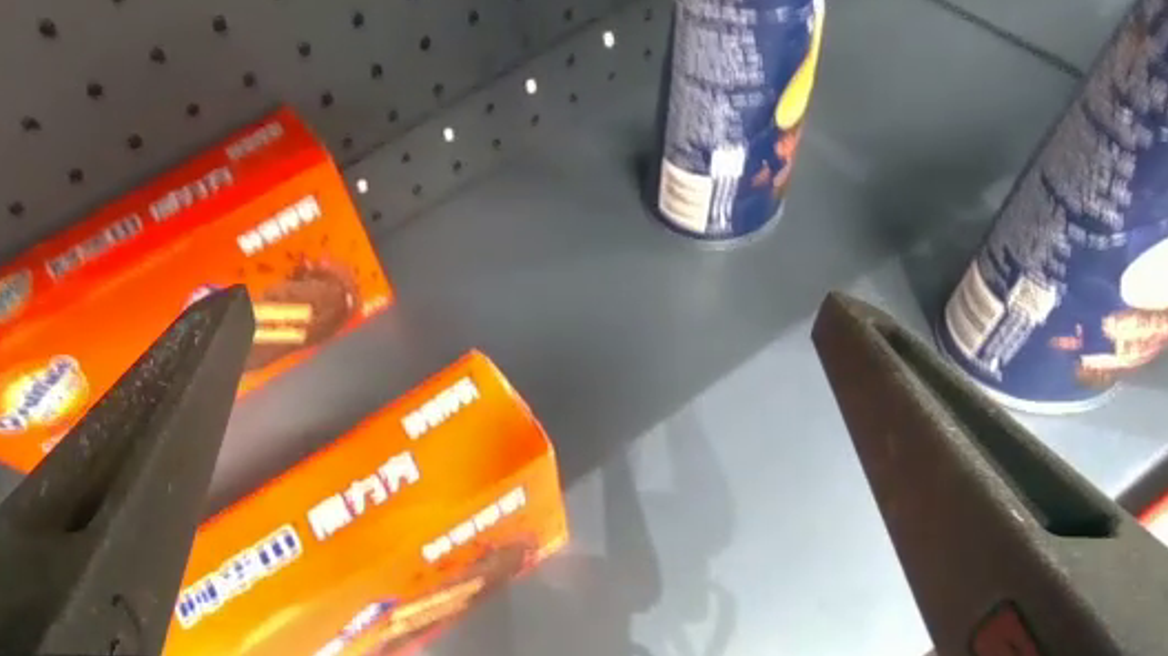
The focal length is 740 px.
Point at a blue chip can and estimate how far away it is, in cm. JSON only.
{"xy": [750, 5], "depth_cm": 24.0}
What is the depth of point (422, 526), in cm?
19.8
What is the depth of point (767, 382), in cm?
31.6
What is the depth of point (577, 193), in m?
0.38
